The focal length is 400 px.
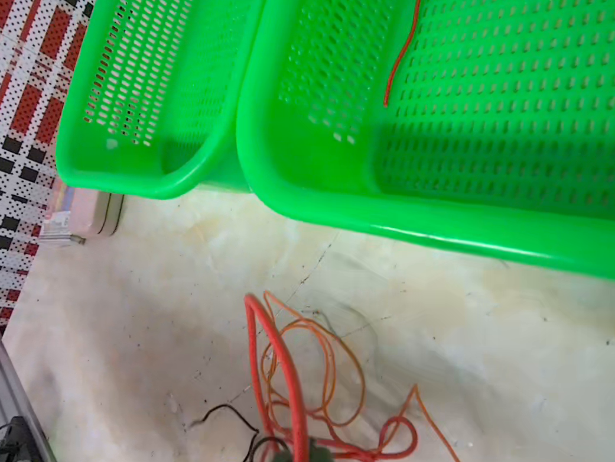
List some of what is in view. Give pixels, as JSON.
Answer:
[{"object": "red cable", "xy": [300, 432]}, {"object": "single cable", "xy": [416, 14]}]

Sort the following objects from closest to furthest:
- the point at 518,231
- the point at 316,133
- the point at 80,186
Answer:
1. the point at 518,231
2. the point at 316,133
3. the point at 80,186

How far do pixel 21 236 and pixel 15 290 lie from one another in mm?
89

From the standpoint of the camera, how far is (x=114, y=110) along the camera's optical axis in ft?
1.401

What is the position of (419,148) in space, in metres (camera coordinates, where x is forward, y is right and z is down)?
(0.266, 0.074, -0.050)

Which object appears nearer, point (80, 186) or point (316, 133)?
point (316, 133)

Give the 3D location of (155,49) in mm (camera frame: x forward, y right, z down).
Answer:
(453, -171, -187)

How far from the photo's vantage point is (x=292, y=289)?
11.88 inches

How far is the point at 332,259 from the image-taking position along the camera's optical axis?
0.287 m

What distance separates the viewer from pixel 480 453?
0.203m

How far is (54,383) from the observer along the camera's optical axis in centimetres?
48.0

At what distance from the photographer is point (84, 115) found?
0.407 meters

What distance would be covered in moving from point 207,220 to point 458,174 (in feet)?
0.771

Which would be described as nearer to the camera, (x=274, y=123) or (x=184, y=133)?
(x=274, y=123)

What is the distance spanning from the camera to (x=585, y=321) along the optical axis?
7.62 inches

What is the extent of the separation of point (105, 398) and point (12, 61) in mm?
482

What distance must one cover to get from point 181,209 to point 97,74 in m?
0.155

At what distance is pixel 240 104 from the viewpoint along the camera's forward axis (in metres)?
0.236
